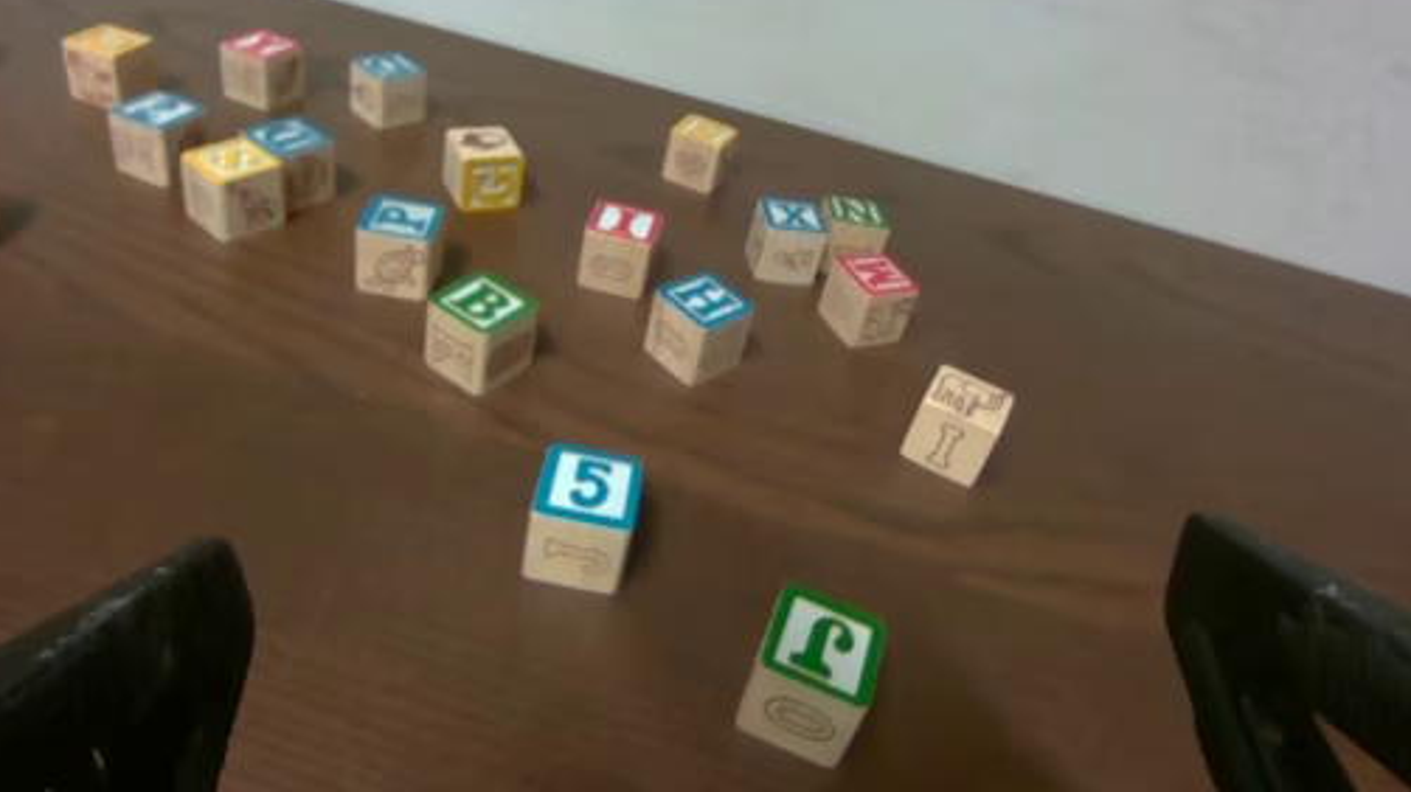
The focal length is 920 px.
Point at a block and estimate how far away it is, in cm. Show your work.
Location: (813, 683)
Edges: (757, 653), (869, 699)
Size in the image = √((869 − 757)² + (699 − 653)²) = 121 px
Real size ≈ 3.0 cm
Depth = focal length × real size / size in the image = 920 × 3.0 / 121 = 22.8 cm
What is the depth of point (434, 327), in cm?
33.5
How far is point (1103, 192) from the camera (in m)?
0.58
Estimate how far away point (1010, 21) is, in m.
0.55
